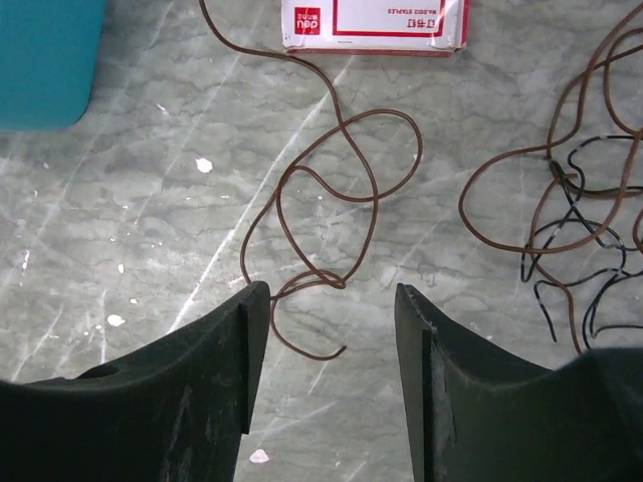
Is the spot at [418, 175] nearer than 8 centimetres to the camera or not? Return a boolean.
false

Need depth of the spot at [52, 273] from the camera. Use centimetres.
around 22.6 centimetres

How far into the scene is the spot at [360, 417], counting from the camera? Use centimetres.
around 23.0 centimetres

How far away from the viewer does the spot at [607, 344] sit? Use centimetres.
around 20.6 centimetres

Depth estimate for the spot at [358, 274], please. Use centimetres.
around 21.0 centimetres

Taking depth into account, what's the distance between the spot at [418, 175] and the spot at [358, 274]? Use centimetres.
around 5.5 centimetres

